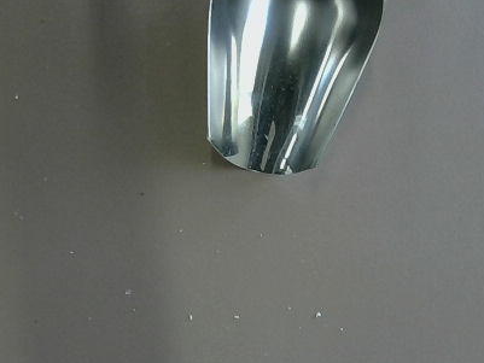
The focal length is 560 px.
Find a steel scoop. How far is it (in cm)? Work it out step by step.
Location: (297, 6)
Edge pixels: (208, 24), (374, 39)
Span in pixels = √((374 - 208)² + (39 - 24)²) = 167 px
Real span ≈ 9.4 cm
Distance = focal length · real span / span in pixels = 560 · 9.4 / 167 = 31.5 cm
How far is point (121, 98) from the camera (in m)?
0.346
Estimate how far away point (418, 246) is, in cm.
35.6
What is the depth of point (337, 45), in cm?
32.1
